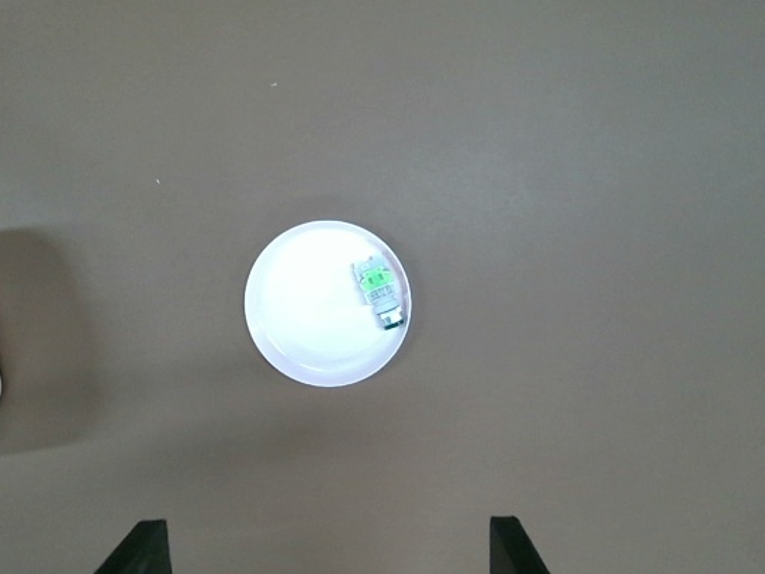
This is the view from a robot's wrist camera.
<question>Is the pink plate near x=298, y=307 narrow enough to fit between the fingers when they open to 12 inches? Write 1 for yes and 0 for no.</question>
<answer>1</answer>
<question>Which 3D move takes the green-marked component near x=380, y=290 to the pink plate near x=298, y=307, stated as camera left/right, up/down and forward/back distances? In inches, please. Roughly is fine.</question>
<answer>left 4, down 1, forward 1</answer>
